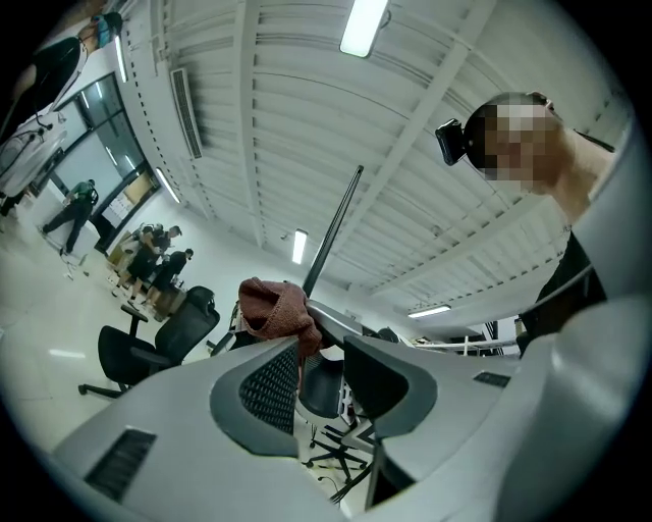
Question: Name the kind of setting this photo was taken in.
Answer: a large indoor workspace

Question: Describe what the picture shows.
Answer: A fisheye view of a bright room with a white beamed ceiling shows a reddish-brown cloth draped near the center, a person wearing a head-mounted device on the right, and office chairs and several people in the background.

Question: Of point (425, 189) and the cloth at pixel (276, 307), which one is farther from the camera?
Answer: point (425, 189)

Question: Who's farther from the camera here, point (438, 281) or point (245, 220)?
Answer: point (245, 220)

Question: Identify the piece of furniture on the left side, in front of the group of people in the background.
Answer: a black office chair

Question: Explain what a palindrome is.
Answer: A palindrome is a word or phrase that reads the same forwards and backwards, such as "level".

Question: camera to point (323, 295) distance pls
Measure in centimetres.
Answer: 375

